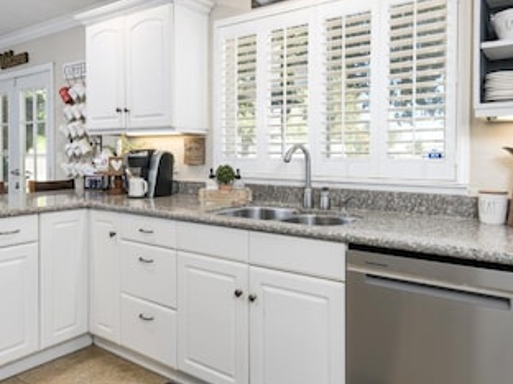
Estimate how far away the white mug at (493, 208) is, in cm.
189.1
